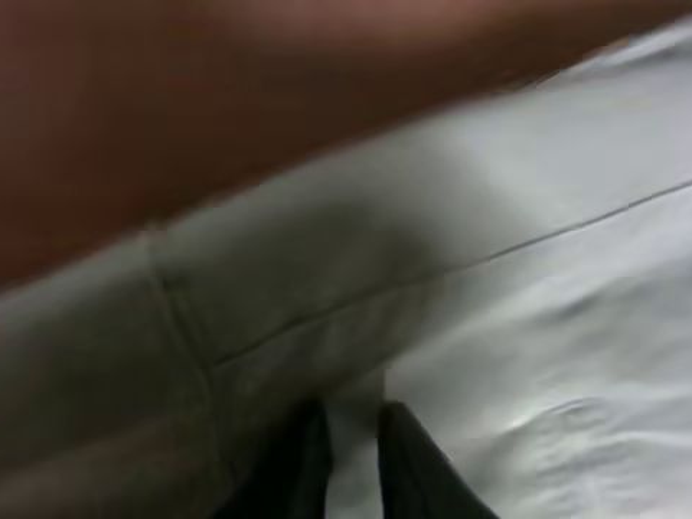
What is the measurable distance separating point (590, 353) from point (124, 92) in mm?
121

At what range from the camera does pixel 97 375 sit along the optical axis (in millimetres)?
93

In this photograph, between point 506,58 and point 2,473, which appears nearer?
point 2,473

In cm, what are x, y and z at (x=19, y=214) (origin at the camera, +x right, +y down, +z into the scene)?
(-6.2, -0.9, 8.9)

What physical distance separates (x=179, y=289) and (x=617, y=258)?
0.11 m

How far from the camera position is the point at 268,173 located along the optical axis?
0.10 meters

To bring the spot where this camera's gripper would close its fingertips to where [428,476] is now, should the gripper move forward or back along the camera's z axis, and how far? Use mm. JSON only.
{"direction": "back", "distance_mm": 33}

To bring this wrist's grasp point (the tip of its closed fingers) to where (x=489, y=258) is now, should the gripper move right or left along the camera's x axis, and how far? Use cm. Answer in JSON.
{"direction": "right", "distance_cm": 3.3}

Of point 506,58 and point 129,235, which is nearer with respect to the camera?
point 129,235

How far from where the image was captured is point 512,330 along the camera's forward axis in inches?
4.39

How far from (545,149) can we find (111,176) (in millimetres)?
99

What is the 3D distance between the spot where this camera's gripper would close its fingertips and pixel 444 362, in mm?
27

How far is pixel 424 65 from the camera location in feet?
0.37

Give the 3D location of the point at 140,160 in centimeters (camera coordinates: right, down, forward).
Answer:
(-4.1, -2.0, 9.5)

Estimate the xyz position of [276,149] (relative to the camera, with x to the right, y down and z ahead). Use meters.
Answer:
(-0.015, -0.024, 0.102)

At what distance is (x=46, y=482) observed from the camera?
9.0 cm

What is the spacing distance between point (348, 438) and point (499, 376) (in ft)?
0.13

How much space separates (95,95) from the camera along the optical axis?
0.09 metres

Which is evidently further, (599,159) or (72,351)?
(599,159)

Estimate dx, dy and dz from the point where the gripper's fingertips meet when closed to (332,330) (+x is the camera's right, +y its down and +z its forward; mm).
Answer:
(-4, -18, 8)

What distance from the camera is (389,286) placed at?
106 mm

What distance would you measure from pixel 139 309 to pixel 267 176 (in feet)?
0.12

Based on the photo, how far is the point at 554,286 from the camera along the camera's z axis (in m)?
0.11

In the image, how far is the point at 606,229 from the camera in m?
0.12

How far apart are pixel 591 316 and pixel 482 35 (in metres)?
0.07
